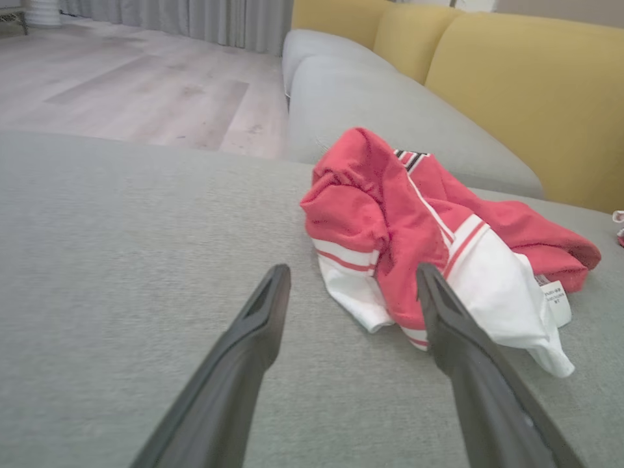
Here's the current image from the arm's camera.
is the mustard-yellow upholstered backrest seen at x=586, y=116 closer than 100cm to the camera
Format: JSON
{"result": true}

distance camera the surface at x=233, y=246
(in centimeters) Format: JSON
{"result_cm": 24}

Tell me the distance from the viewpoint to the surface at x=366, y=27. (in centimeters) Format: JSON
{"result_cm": 244}

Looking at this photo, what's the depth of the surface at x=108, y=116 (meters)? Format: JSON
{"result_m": 1.37}

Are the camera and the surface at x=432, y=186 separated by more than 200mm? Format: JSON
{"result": true}

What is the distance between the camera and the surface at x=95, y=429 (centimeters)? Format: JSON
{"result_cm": 14}

